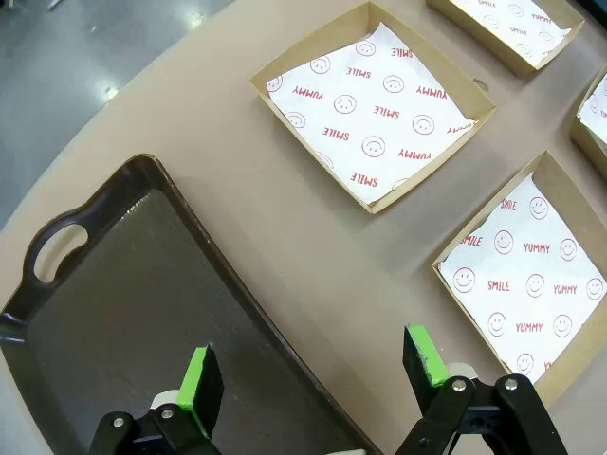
**I'd like to know the distance between the spot at pixel [229, 425] and the spot at pixel [174, 154]. Give it in inches.**
9.0

**The spot at pixel [512, 191] — depth? Give it in inches.**
9.2

**Where along the depth axis is the spot at pixel [574, 67], counting from the camera? Give it in inches.**
9.5

